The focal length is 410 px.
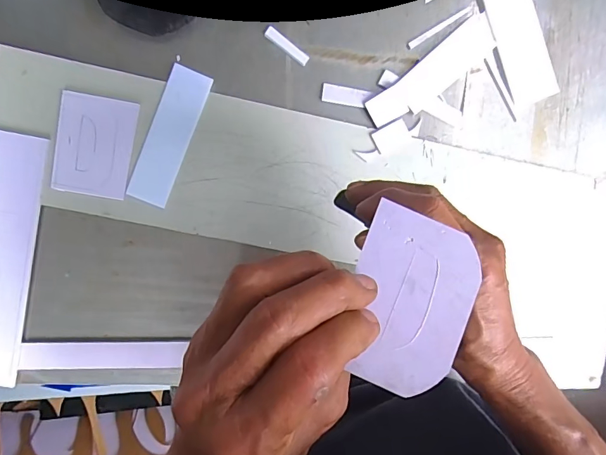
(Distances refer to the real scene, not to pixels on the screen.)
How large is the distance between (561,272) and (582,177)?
4.15 inches

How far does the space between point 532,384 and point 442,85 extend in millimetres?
291

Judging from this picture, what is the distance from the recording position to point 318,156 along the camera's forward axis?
16.03 inches

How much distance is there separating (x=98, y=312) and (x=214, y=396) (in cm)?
31.5

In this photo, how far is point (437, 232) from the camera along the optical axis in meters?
0.197

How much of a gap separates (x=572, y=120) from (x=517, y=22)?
0.119 metres

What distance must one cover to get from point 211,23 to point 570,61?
369 mm

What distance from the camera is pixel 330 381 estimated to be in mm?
150

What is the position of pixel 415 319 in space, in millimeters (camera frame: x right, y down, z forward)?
(52, 43, 190)

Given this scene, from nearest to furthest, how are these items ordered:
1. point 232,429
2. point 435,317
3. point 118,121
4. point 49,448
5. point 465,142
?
1. point 232,429
2. point 435,317
3. point 118,121
4. point 465,142
5. point 49,448

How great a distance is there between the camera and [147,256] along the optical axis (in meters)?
0.408

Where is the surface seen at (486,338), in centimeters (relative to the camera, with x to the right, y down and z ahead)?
(10.8, 6.5, 24.1)

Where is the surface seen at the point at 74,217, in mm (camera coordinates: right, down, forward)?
(-221, -10, 396)

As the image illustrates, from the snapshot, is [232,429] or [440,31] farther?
[440,31]

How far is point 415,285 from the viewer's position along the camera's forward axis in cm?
19.3

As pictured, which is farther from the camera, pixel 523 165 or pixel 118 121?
pixel 523 165

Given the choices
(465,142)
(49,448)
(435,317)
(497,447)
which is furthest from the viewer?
(49,448)

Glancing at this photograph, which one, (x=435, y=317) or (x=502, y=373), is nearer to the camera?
(x=435, y=317)

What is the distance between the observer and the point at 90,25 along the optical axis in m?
0.375

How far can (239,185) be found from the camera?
40.5 centimetres

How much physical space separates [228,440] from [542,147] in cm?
43.4

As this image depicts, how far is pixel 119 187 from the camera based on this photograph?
15.54 inches

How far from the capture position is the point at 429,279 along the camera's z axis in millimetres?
193
